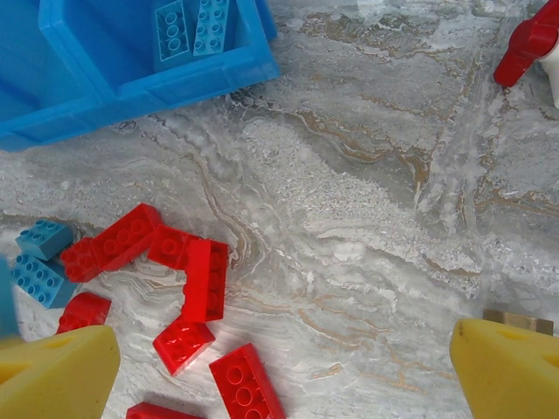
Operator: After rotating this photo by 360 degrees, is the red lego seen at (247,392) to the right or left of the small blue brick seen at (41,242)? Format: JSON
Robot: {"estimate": "right"}
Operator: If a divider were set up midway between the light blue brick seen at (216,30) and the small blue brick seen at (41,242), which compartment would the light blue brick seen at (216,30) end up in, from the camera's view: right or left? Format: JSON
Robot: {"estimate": "right"}
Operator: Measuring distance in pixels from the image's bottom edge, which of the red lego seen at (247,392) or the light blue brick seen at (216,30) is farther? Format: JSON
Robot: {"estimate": "the light blue brick"}
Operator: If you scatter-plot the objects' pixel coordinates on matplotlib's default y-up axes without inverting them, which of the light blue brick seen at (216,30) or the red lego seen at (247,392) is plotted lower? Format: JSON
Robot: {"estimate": "the light blue brick"}
